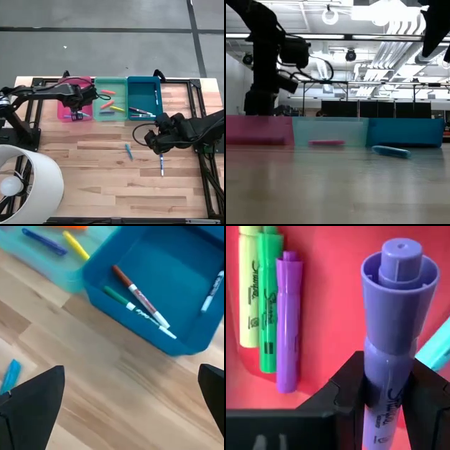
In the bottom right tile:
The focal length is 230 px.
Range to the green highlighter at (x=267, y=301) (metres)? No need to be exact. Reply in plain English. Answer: In camera coordinates, the green highlighter at (x=267, y=301) has a depth of 0.18 m.
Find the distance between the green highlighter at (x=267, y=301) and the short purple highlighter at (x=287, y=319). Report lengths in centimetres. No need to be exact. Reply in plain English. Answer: The green highlighter at (x=267, y=301) and the short purple highlighter at (x=287, y=319) are 2 cm apart.
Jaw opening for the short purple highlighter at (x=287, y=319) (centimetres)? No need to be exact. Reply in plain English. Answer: To fit around the short purple highlighter at (x=287, y=319), the fingers should spread 2 cm.
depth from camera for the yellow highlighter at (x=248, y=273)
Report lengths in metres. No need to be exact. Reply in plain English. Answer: Seen from the camera, the yellow highlighter at (x=248, y=273) lies at a depth of 0.18 m.
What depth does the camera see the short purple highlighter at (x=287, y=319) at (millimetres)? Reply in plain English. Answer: In camera coordinates, the short purple highlighter at (x=287, y=319) has a depth of 181 mm.
